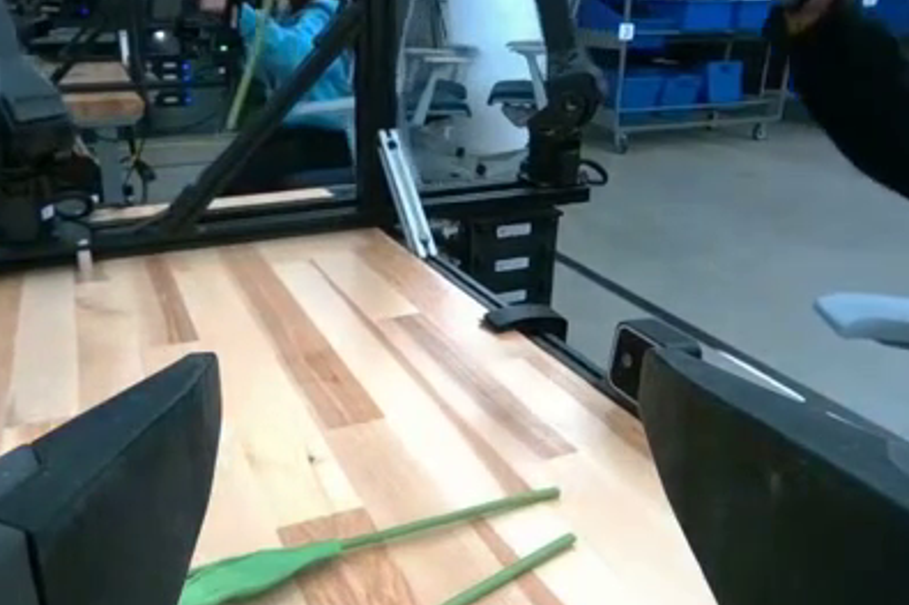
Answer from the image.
Lining my fingers up with the stem at (532, 498) takes a sideways move of 7.5 centimetres right.
For the fingertips to be even with the stem at (532, 498), the arm must advance 23.5 centimetres.
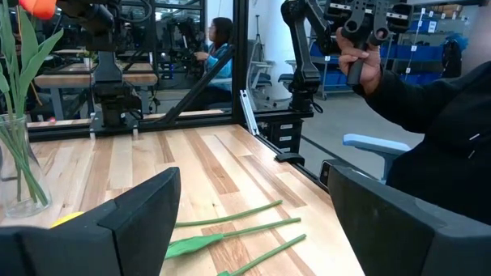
Lining my fingers up with the orange tulip at (36, 6) takes a sideways move of 24.8 centimetres left.
For the fingertips to be even with the orange tulip at (36, 6), the arm must advance 24.7 centimetres.
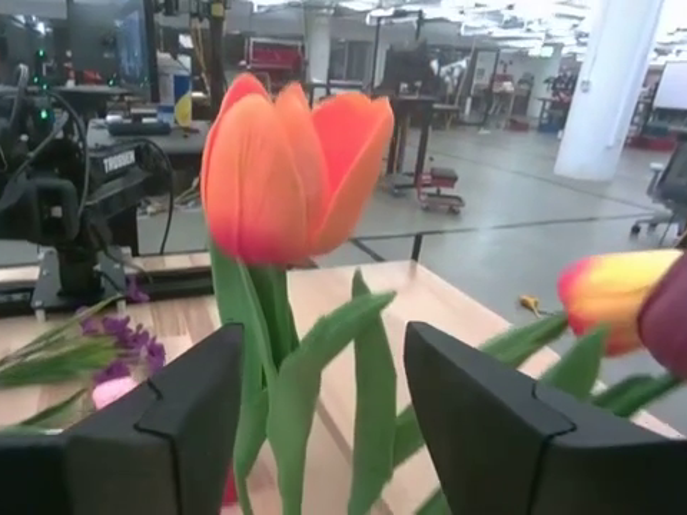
Lining my fingers up with the orange tulip at (608, 281) takes a sideways move of 9.1 centimetres right.
For the fingertips to be even with the orange tulip at (608, 281), the arm must advance 3.6 centimetres.
